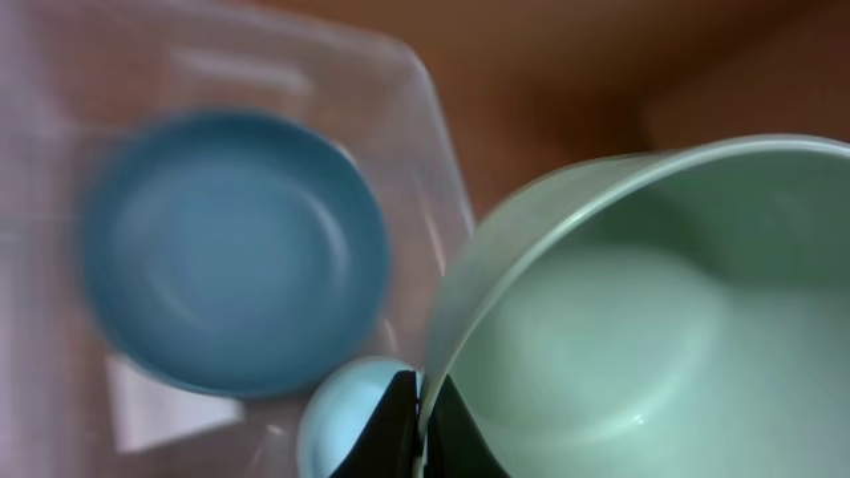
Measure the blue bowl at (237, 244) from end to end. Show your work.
Physical size ≈ 19.5 cm
Endpoints: (235, 110), (235, 396)
Size in pixels = 396 - 110 = 286 px
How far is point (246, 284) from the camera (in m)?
0.326
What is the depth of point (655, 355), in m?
0.140
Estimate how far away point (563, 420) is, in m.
0.141
